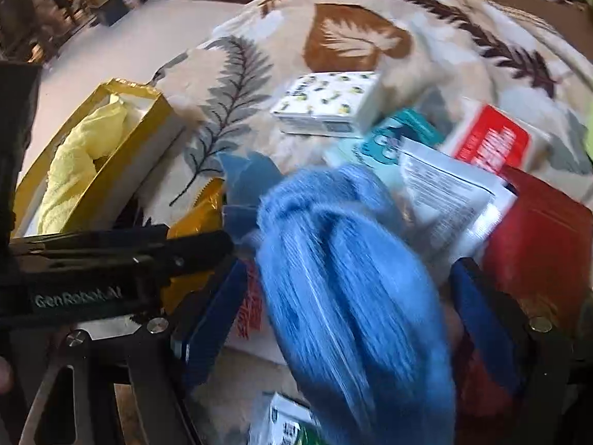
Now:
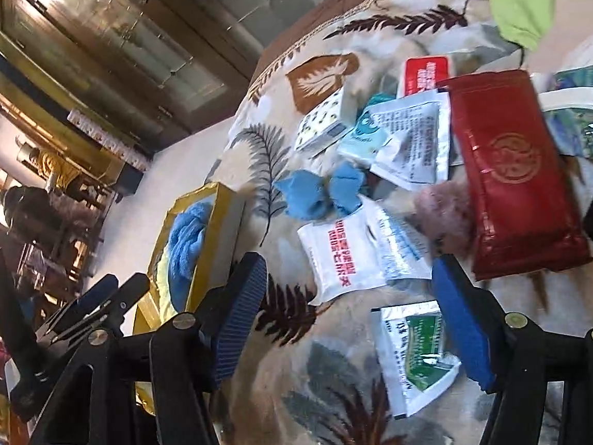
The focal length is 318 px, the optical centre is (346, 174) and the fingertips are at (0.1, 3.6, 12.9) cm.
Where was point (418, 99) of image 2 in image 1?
[472, 175]
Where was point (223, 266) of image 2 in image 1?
[118, 199]
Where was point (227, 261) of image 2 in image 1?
[125, 195]
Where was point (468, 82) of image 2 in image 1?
[538, 192]
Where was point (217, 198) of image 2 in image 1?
[151, 110]
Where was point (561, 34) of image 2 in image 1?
out of view
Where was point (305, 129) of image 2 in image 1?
[299, 95]
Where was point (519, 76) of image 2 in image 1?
[589, 222]
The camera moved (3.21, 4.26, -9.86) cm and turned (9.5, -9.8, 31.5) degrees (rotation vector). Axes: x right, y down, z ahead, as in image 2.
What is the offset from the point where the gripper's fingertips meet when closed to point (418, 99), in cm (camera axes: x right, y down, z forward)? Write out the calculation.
In image 1: (472, 175)
Lens distortion: small
Corrected for the turn = (472, 175) rotated by (-9.5, 9.8, -31.5) degrees = (531, 141)
Shift in x = 531 - 418 = 113 px
Pixels from centre = 531 - 346 = 185 px
Depth = (focal length * move right - pixels from centre * move ahead) / shift = (318 * 3.21 - 185 * (-9.86)) / 113 = (1020.78 - (-1824.1)) / 113 = 2844.88 / 113 = 25.2 cm
Right of the camera ≈ 5.9 cm
Down from the camera ≈ -6.2 cm
From the fingertips = (right, down, depth) - fingertips = (5.9, -6.2, 25.2) - (0.1, 3.6, 12.9) = (5.8, -9.8, 12.3) cm
Would the fingertips close on that exact spot? no
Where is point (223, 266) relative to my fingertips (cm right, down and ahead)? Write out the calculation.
In image 1: (118, 199)
Lens distortion: too large to triangulate
Estimated depth ≈ 32.9 cm
Right of the camera ≈ -13.9 cm
Down from the camera ≈ 10.3 cm
From the fingertips = (right, down, depth) - fingertips = (-13.9, 10.3, 32.9) - (0.1, 3.6, 12.9) = (-14.0, 6.7, 20.0) cm
Would the fingertips close on that exact spot? no
